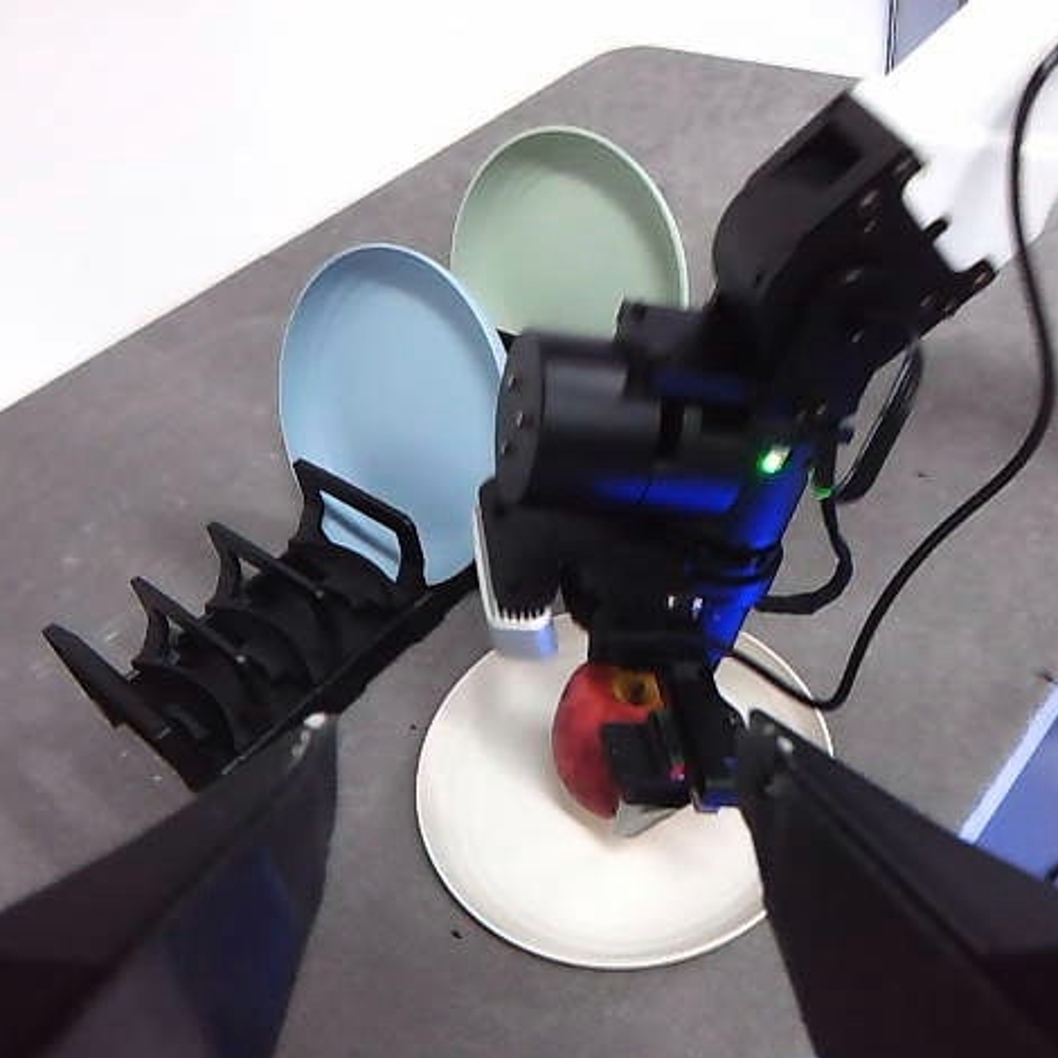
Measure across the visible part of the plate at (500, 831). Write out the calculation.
Physical size ≈ 17.9 cm
Edge pixels: (452, 688), (684, 957)
Size in the image = √((684 − 452)² + (957 − 688)²) = 355 px
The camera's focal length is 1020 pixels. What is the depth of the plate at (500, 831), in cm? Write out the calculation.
Depth = focal length × physical size / size in the image = 1020 × 17.9 / 355 = 51.4 cm
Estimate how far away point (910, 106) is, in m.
0.31
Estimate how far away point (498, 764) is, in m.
0.53
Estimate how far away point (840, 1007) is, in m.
0.10
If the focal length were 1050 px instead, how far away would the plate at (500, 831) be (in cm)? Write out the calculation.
Depth = focal length × physical size / size in the image = 1050 × 17.9 / 355 = 52.9 cm
